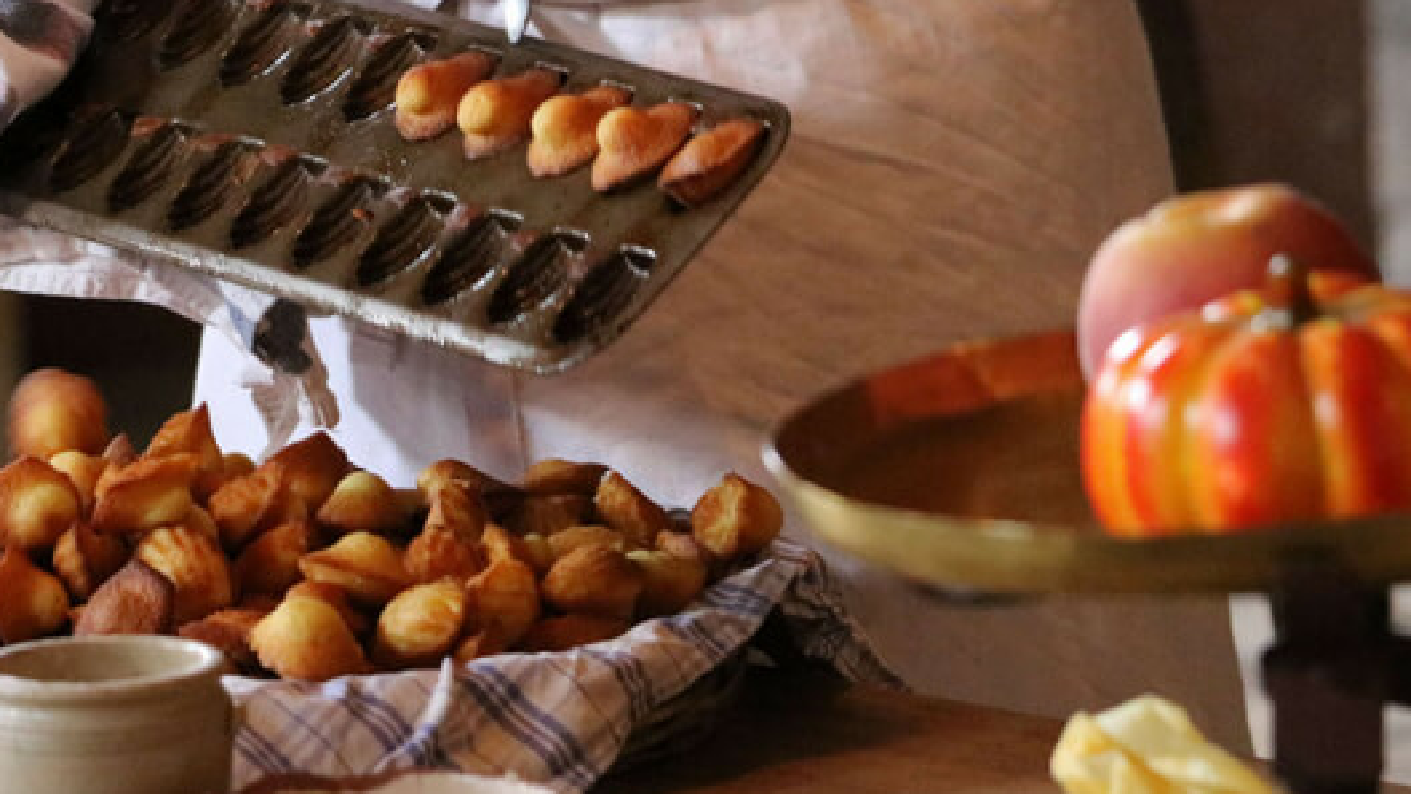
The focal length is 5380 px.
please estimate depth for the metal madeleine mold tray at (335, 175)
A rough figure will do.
The distance from the camera to the metal madeleine mold tray at (335, 175) is 2.61 metres.

